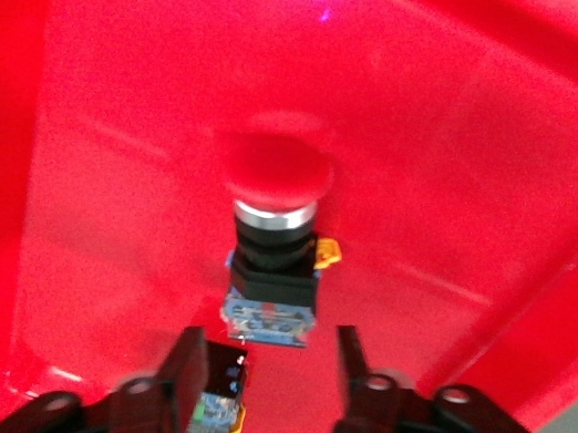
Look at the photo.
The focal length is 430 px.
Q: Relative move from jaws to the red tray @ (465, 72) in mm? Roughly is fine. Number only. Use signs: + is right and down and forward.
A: [65, -107, -16]
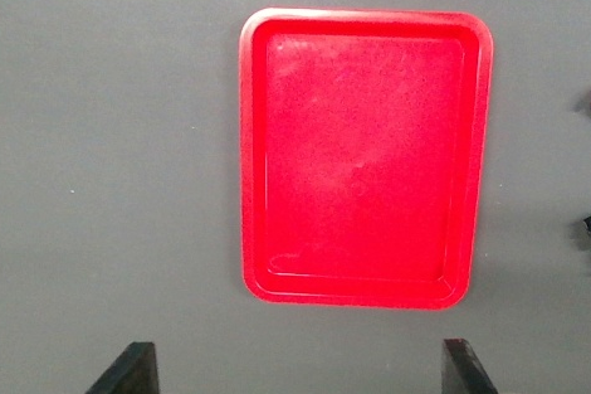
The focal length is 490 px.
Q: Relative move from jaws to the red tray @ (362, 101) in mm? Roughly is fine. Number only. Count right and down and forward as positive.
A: [44, -125, 393]
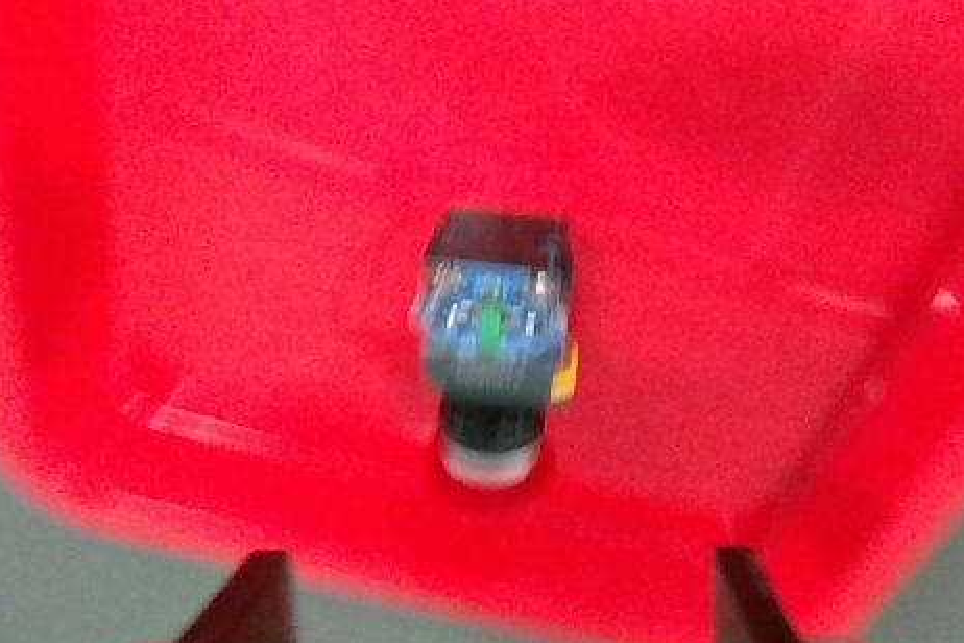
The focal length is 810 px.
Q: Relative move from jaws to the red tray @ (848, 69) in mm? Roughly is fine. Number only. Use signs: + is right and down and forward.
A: [77, -113, 30]
